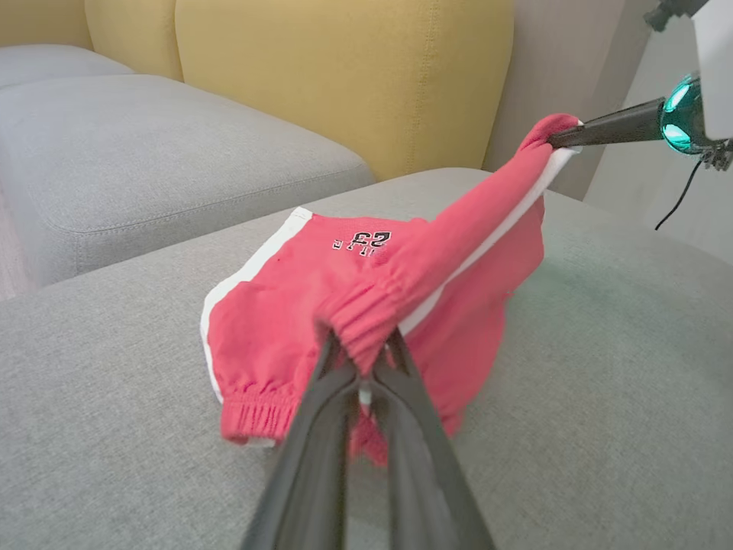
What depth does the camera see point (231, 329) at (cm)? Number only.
22.2

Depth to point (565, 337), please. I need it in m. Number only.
0.294

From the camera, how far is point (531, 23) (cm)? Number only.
80.2

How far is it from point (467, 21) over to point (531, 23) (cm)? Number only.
22.2

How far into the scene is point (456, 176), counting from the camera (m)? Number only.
0.645

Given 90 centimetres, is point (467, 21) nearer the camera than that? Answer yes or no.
yes

